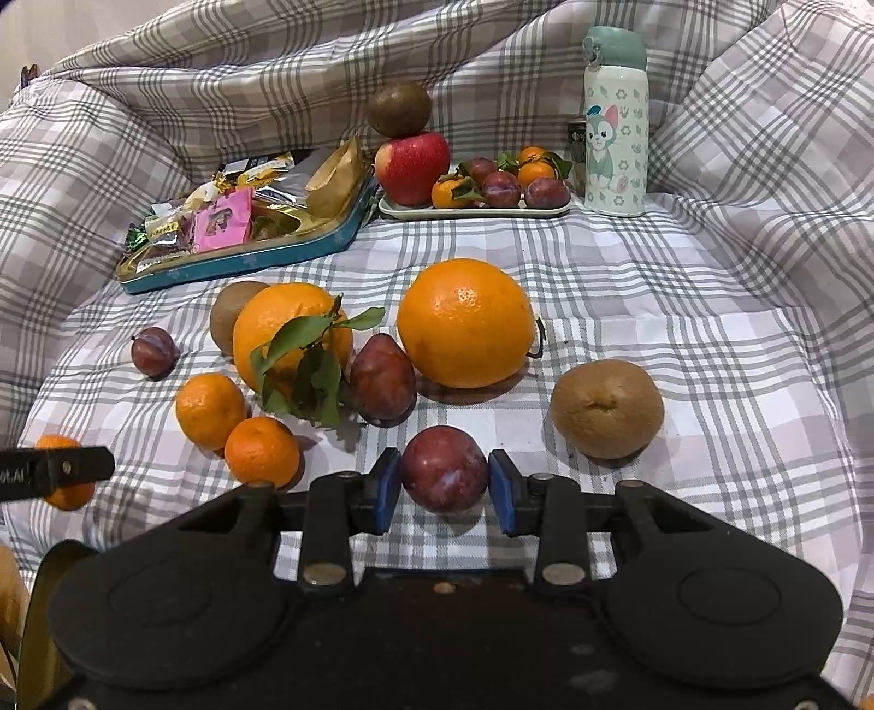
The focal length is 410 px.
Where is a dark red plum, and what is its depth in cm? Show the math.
Pixel: (446, 470)
Opposite edges: (437, 425), (451, 513)
Size in the image = √((451 − 437)² + (513 − 425)²) = 89 px
Actual size ≈ 3.0 cm
Distance from the camera = focal length × actual size / size in the image = 410 × 3.0 / 89 = 13.8 cm
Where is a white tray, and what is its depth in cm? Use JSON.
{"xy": [476, 211], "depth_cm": 35.5}
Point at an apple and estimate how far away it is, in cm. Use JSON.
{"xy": [413, 167], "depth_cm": 35.4}
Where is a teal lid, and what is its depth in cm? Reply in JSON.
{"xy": [621, 48], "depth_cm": 26.4}
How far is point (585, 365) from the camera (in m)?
0.177
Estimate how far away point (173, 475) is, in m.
0.202
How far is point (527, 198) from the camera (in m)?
0.351
